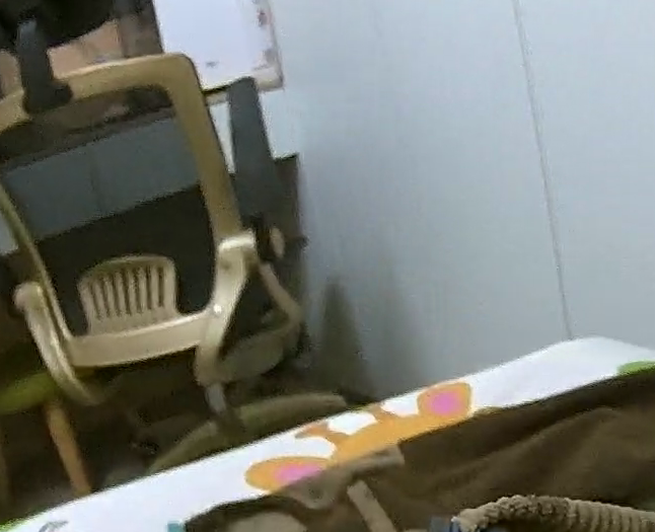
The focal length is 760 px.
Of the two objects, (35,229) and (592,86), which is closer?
(592,86)

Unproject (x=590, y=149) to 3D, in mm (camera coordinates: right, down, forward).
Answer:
(340, -159, 951)

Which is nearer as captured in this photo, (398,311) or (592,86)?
(592,86)

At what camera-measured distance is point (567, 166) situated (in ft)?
3.270

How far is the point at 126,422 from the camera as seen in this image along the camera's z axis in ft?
6.070

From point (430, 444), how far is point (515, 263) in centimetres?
76.3

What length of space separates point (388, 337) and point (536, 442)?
1211mm

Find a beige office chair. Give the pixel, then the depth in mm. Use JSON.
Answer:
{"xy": [135, 281], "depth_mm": 1299}

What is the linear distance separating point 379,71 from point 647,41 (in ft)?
1.936

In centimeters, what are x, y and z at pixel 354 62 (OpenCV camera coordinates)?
(4.2, -38.1, 139.1)

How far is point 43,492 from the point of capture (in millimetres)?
1727

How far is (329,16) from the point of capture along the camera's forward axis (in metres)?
1.416

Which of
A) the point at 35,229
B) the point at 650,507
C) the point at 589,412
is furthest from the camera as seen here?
the point at 35,229

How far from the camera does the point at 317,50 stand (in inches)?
58.68

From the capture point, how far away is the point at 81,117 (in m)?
1.377

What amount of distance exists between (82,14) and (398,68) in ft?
1.765

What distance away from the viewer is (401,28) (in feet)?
4.041

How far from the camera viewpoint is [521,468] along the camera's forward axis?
1.299 feet
